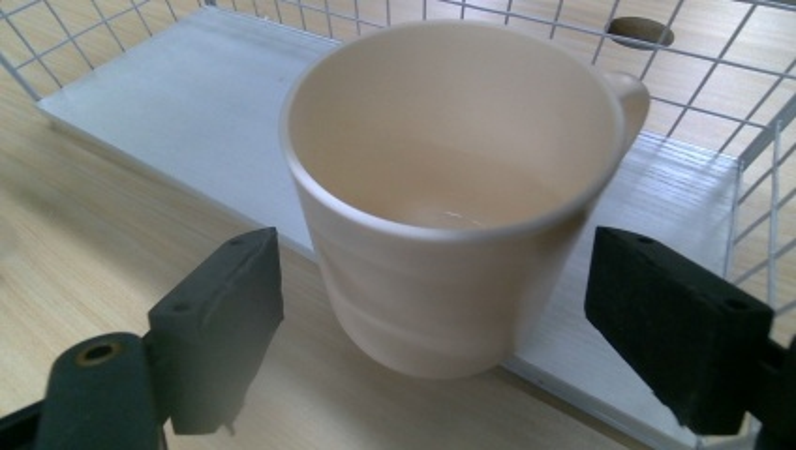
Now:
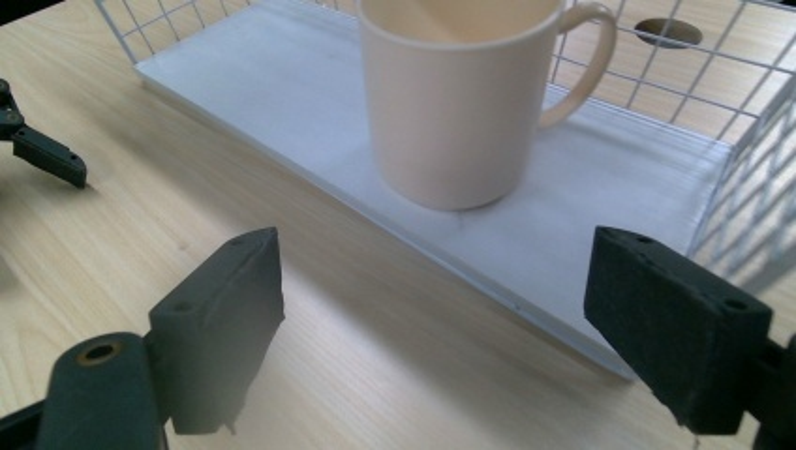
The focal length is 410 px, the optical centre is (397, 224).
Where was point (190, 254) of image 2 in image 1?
hidden
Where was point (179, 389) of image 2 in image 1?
on the gripper
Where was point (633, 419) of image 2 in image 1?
out of view
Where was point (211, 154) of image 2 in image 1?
[144, 210]
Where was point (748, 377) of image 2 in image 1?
on the gripper
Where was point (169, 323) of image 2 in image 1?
on the gripper
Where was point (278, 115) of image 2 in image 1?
[223, 156]
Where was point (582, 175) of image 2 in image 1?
hidden
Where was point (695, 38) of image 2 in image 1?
[667, 37]
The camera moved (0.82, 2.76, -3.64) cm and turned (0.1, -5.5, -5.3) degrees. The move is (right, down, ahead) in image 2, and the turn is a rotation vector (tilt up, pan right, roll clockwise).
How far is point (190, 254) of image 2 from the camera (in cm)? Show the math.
In image 1: hidden, so can't triangulate
Depth ≈ 22.5 cm
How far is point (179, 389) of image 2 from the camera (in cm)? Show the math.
In image 1: it moves with the camera, so can't triangulate
Depth ≈ 6.7 cm
